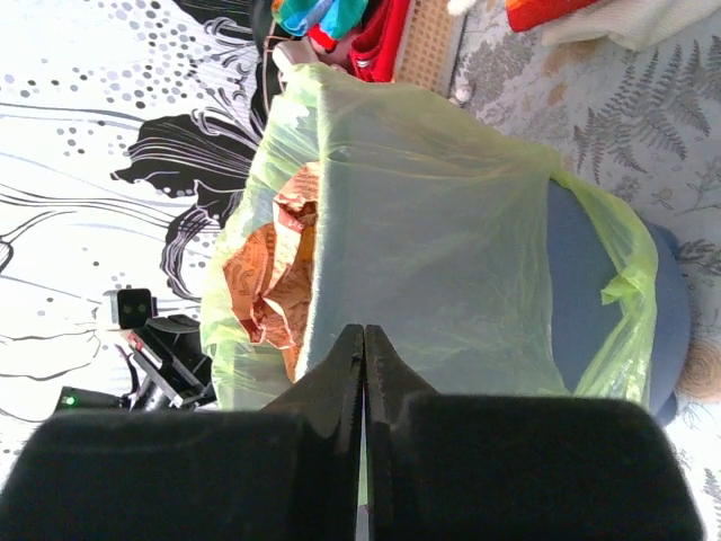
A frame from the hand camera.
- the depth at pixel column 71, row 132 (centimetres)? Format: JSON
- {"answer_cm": 74.4}
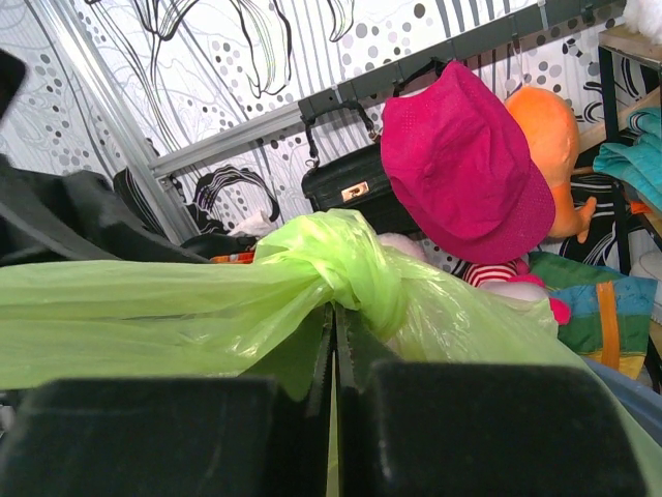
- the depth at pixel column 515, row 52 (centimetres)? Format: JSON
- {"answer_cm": 50.5}
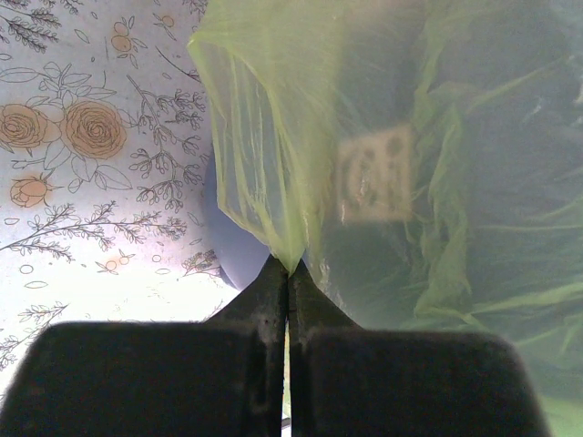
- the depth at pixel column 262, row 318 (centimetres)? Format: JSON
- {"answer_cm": 8.2}
